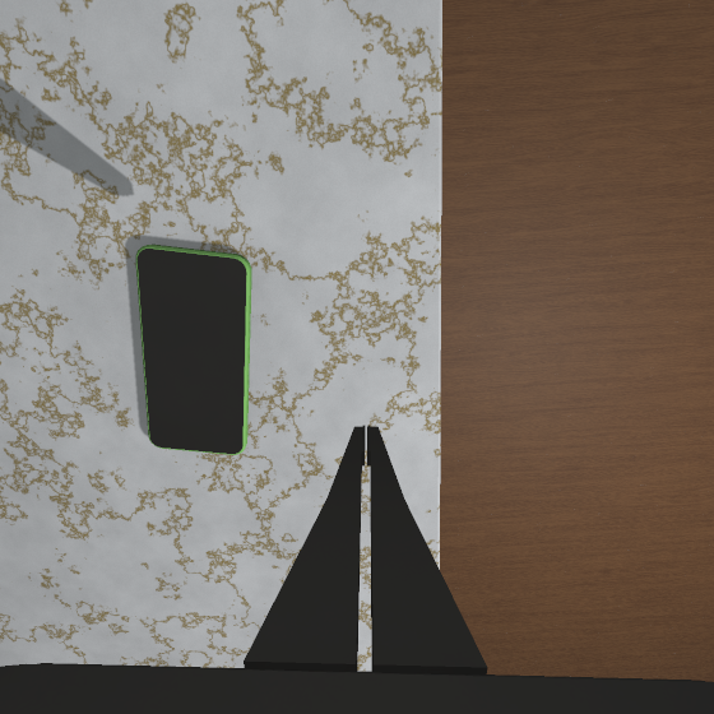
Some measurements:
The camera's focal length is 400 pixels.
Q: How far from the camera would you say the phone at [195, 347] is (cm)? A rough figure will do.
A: 28
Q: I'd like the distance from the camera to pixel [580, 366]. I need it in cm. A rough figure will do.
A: 130
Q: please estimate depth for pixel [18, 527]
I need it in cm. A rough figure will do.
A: 34
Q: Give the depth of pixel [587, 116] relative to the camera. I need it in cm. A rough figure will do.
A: 106
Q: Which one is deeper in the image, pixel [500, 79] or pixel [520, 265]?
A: pixel [520, 265]
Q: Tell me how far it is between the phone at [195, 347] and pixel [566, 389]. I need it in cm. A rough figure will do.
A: 133
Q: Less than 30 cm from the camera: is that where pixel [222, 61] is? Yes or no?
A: Yes
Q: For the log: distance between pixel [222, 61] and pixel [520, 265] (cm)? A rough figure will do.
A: 112
